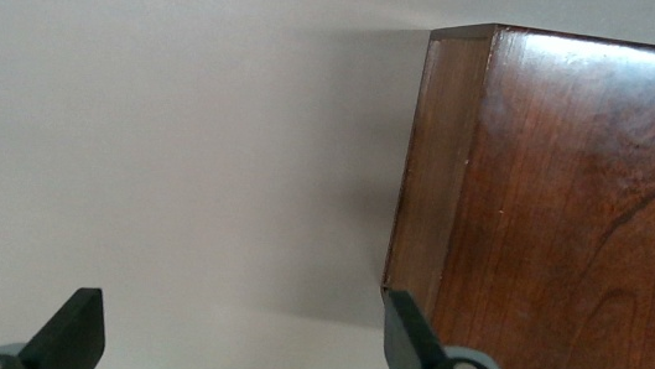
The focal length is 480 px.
[INFO] the dark wooden box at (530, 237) horizontal side vs hand: right
[INFO] approach-axis distance from the fingertips to the dark wooden box: 235mm
